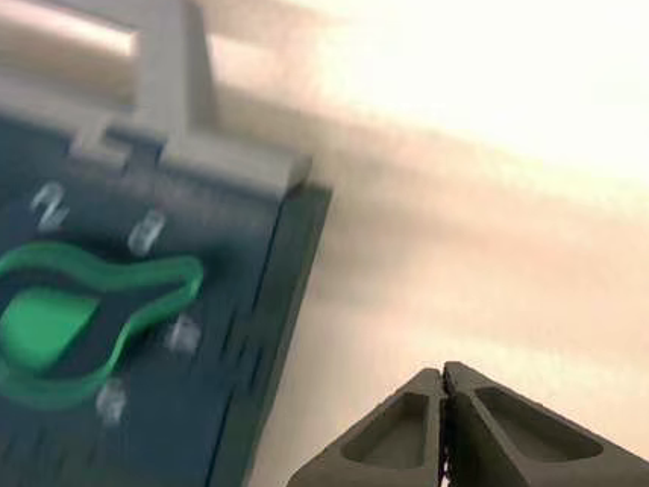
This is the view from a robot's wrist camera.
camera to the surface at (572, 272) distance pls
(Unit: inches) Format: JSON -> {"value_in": 11}
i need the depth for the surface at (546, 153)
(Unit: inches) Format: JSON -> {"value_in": 11}
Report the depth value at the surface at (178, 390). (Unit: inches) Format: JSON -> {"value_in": 8}
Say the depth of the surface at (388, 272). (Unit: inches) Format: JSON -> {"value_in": 11}
